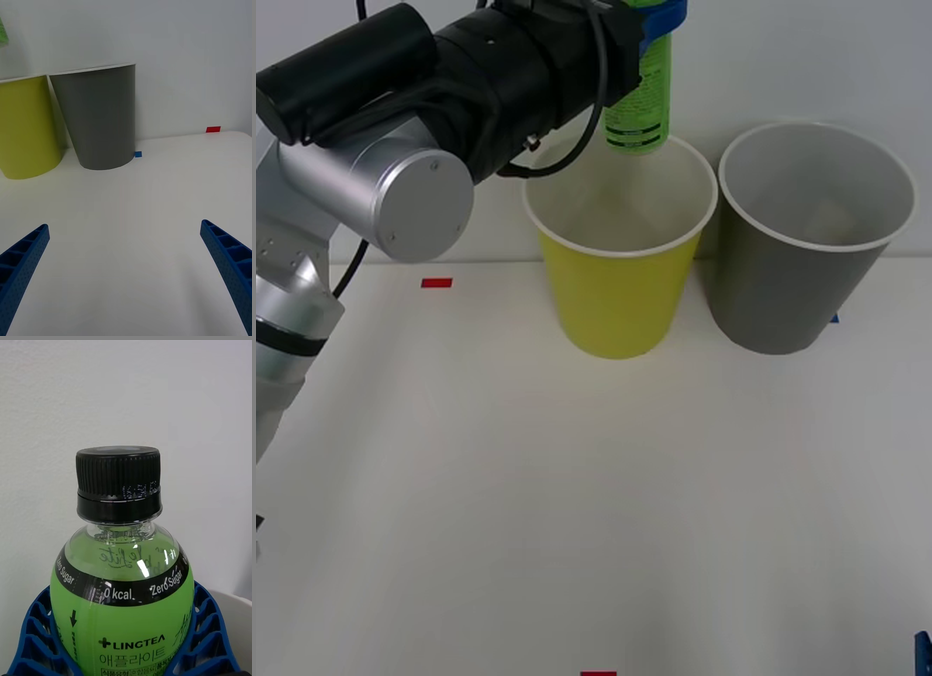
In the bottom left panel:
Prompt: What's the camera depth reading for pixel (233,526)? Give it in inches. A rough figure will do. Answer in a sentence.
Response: In this image, the depth of pixel (233,526) is roughly 18 in.

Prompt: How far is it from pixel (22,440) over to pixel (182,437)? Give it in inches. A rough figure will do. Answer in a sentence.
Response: Pixel (182,437) lies at a distance from pixel (22,440) of about 8 in.

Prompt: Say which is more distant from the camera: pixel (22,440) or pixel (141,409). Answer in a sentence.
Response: When pixel (22,440) and pixel (141,409) are compared by camera distance, the farther is pixel (141,409).

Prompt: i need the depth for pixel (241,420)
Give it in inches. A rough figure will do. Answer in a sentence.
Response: Measured from the camera, pixel (241,420) is 14 in away.

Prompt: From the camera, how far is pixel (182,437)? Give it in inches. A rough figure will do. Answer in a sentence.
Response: The camera sees pixel (182,437) at a depth of 12 in.

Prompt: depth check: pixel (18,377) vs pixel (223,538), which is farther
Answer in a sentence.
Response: Checking pixel (18,377) against pixel (223,538), the farther from the camera turns out to be pixel (223,538).

